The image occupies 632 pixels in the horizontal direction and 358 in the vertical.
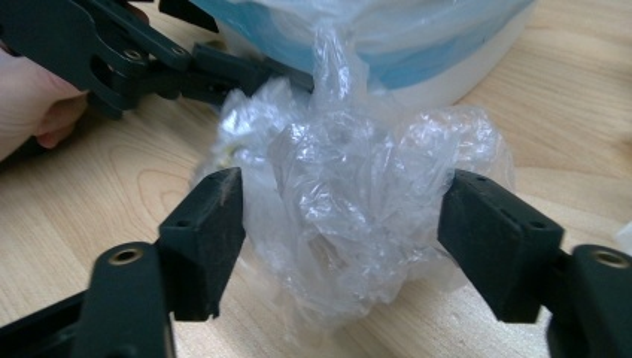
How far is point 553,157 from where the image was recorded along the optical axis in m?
0.15

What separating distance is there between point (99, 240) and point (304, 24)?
0.13m

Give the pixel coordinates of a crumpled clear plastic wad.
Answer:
(351, 217)

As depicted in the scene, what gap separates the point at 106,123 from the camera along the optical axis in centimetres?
19.4

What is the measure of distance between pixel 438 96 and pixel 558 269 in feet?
0.34

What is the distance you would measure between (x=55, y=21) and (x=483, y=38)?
16.0 cm

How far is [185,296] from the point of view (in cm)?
7.0

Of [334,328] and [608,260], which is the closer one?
[608,260]

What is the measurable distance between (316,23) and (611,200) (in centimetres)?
14.2

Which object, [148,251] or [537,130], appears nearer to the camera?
[148,251]

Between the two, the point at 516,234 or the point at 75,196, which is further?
the point at 75,196

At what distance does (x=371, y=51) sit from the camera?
10.8 cm

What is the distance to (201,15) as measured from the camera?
218 millimetres

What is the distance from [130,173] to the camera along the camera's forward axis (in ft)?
0.56

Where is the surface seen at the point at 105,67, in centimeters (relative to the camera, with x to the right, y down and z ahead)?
(-8.4, -4.4, 12.9)

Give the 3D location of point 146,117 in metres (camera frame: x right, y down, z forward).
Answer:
(-0.101, -0.037, 0.194)

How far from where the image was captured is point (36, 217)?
0.16 m

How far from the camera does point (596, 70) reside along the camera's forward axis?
17.7cm
